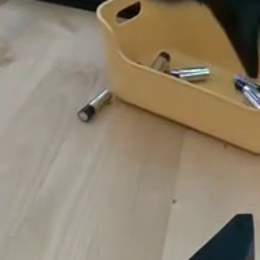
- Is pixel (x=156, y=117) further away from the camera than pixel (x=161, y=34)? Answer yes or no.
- No.
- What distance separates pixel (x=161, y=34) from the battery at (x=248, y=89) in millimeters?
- 114 mm.
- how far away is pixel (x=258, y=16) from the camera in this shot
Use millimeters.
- 351 mm.
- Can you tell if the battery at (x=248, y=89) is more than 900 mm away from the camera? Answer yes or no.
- No.
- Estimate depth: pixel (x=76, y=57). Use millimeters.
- 493 mm.
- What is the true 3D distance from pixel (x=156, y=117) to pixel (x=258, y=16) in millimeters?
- 130 mm.
